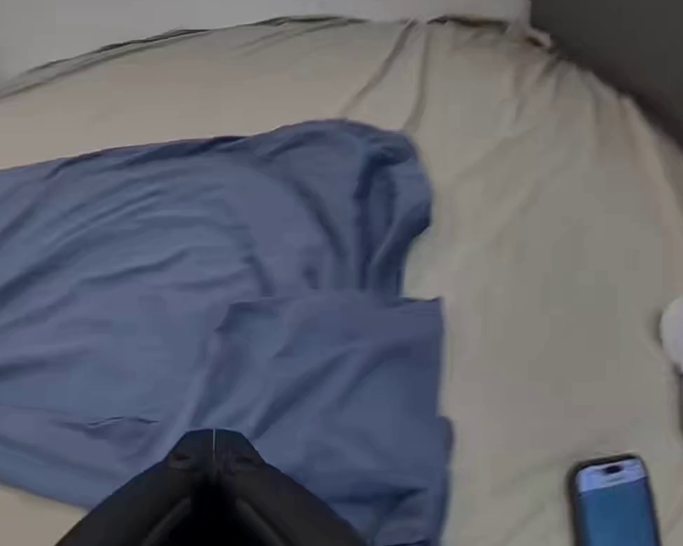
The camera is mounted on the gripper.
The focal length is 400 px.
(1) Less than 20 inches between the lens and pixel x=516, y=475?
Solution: Yes.
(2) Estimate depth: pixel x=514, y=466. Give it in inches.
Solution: Approximately 9.1 inches.
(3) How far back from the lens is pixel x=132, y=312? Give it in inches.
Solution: Approximately 11.8 inches.
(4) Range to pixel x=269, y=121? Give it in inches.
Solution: Approximately 22.0 inches.
